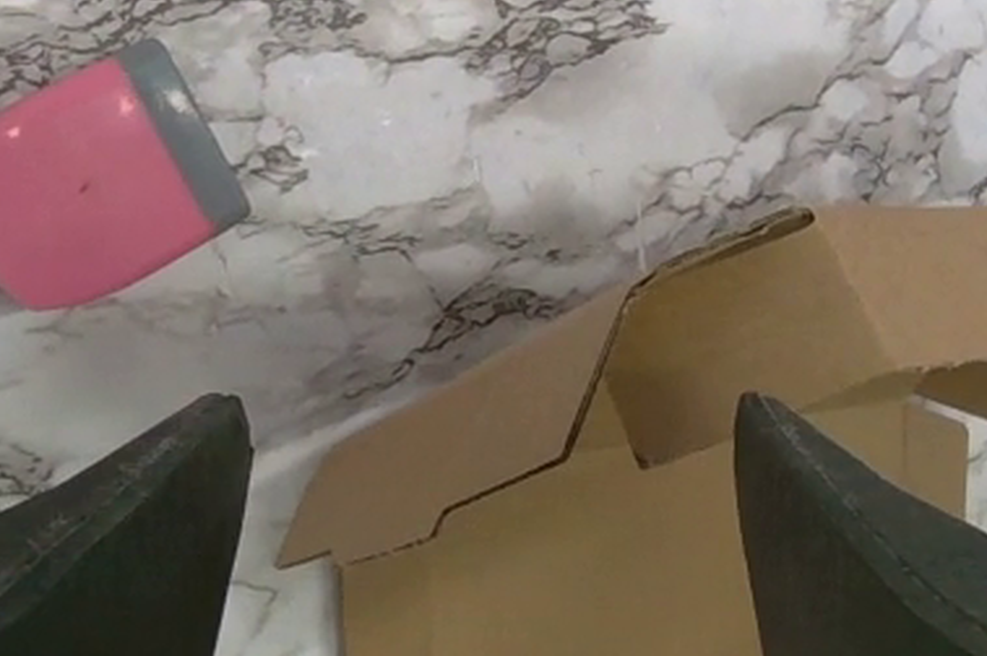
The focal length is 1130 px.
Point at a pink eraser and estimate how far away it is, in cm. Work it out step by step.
Location: (89, 186)
Edges: (37, 93), (139, 280)
Size in the image = √((139 - 37)² + (280 - 93)²) = 213 px
True size ≈ 4.2 cm
Depth = focal length × true size / size in the image = 1130 × 4.2 / 213 = 22.3 cm
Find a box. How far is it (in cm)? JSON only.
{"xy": [519, 516], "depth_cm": 31.5}
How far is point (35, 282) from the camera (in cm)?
22.3
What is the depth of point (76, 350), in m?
0.247
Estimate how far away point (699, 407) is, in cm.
18.8
